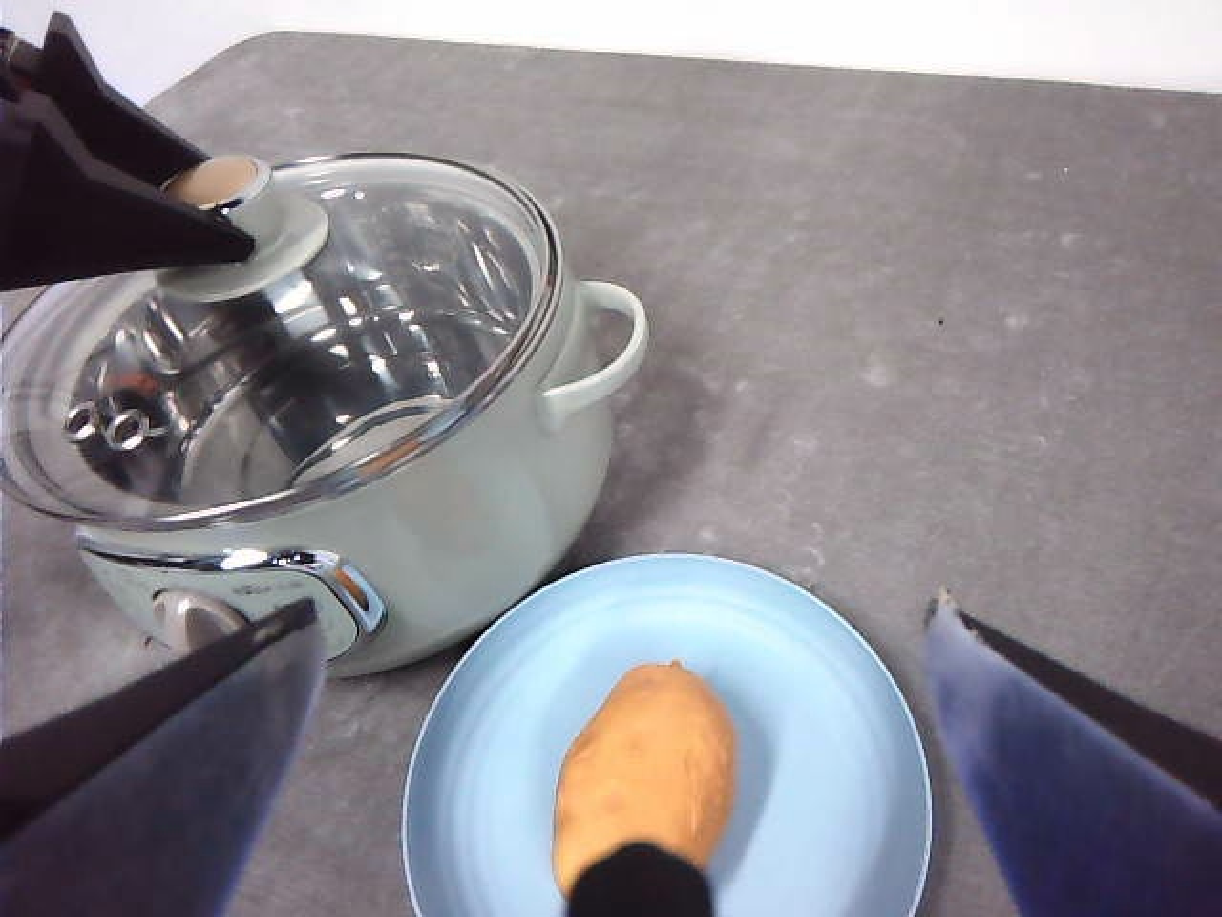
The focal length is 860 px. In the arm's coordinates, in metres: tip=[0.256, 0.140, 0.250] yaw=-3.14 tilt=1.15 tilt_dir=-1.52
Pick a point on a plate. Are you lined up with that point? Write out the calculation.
Plate: at (829, 830)
Spot straight below the gripper: below the picture
Offset right in the picture ≈ 0.055 m
Offset up in the picture ≈ 0.054 m
Picture right, in the arm's axes = (cos(yaw), sin(yaw)) = (cos(-3.14), sin(-3.14)) = (-1.000, -0.002)
Picture up, in the arm's axes = (-sin(yaw), cos(yaw)) = (0.002, -1.000)
Move = offset right · picture right + offset up · picture up = 0.055 · (-1.000, -0.002) + 0.054 · (0.002, -1.000) = (-0.055, -0.054) m
New position = tip + move = (0.256, 0.140) + (-0.055, -0.054) = (0.201, 0.086) m
Length of the move = √((-0.055)² + (-0.054)²) = 0.077 m
Lined up (within 0.02 m)? 0.077 ≥ 0.02, so no
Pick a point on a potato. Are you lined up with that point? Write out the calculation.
Potato: at (646, 772)
Spot straight below the gripper: below the picture
Offset right in the picture ≈ -0.010 m
Offset up in the picture ≈ 0.055 m
Picture right, in the arm's axes = (cos(yaw), sin(yaw)) = (cos(-3.14), sin(-3.14)) = (-1.000, -0.002)
Picture up, in the arm's axes = (-sin(yaw), cos(yaw)) = (0.002, -1.000)
Move = offset right · picture right + offset up · picture up = -0.010 · (-1.000, -0.002) + 0.055 · (0.002, -1.000) = (0.010, -0.055) m
New position = tip + move = (0.256, 0.140) + (0.010, -0.055) = (0.266, 0.085) m
Length of the move = √(0.010² + (-0.055)²) = 0.056 m
Lined up (within 0.02 m)? 0.056 ≥ 0.02, so no
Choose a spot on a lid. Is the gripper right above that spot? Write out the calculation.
Lid: at (184, 396)
Spot straight below the gripper: below the picture
Offset right in the picture ≈ -0.235 m
Offset up in the picture ≈ 0.244 m
Picture right, in the arm's axes = (cos(yaw), sin(yaw)) = (cos(-3.14), sin(-3.14)) = (-1.000, -0.002)
Picture up, in the arm's axes = (-sin(yaw), cos(yaw)) = (0.002, -1.000)
Move = offset right · picture right + offset up · picture up = -0.235 · (-1.000, -0.002) + 0.244 · (0.002, -1.000) = (0.235, -0.244) m
New position = tip + move = (0.256, 0.140) + (0.235, -0.244) = (0.491, -0.104) m
Length of the move = √(0.235² + (-0.244)²) = 0.339 m
Lined up (within 0.02 m)? 0.339 ≥ 0.02, so no
